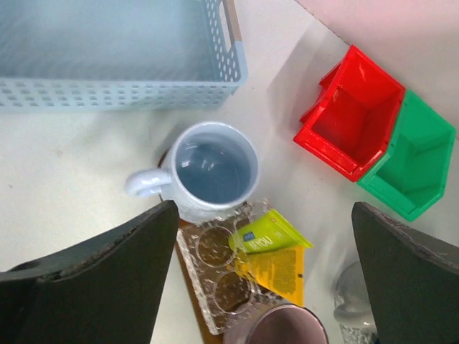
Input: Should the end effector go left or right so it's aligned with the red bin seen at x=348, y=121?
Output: Right
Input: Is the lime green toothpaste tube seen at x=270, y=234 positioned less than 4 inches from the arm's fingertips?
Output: No
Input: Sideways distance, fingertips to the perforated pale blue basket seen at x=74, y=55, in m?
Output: Left: 0.246 meters
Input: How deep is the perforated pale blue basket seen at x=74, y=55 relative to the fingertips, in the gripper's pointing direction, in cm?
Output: Approx. 28.6 centimeters
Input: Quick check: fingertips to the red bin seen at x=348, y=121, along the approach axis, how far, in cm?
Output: Approx. 33.9 centimeters
